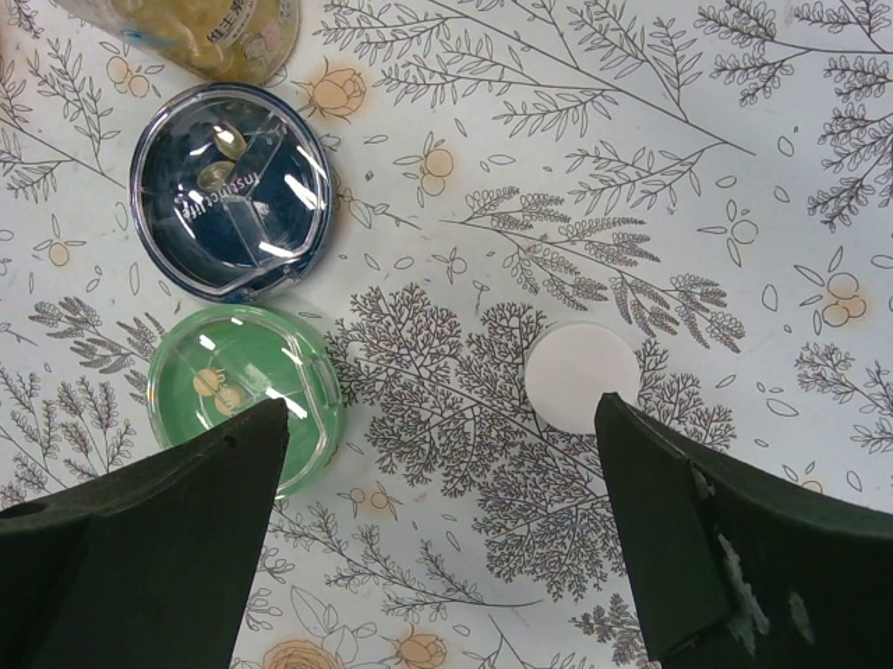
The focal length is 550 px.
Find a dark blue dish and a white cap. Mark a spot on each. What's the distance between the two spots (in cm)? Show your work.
Dark blue dish: pixel (246, 233), depth ≈ 19.3 cm
White cap: pixel (578, 361), depth ≈ 18.6 cm
Gap in the image plane ≈ 12.4 cm
Depth gap = 19.3 - 18.6 = 0.7 cm
Distance = sqrt(gap in the image plane^2 + depth gap^2) = sqrt(12.4^2 + 0.7^2) = 12.4 cm
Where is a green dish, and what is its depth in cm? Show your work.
Location: (230, 356)
Edge pixels: (156, 352), (342, 428)
Size in the image = sqrt((342 - 156)^2 + (428 - 352)^2) = 201 px
True size ≈ 7.5 cm
Depth = focal length * true size / size in the image = 550 * 7.5 / 201 = 20.5 cm
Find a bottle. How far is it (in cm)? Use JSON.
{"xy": [233, 41], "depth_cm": 16.7}
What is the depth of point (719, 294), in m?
0.19
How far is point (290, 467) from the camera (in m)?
0.20
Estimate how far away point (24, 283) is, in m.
0.23
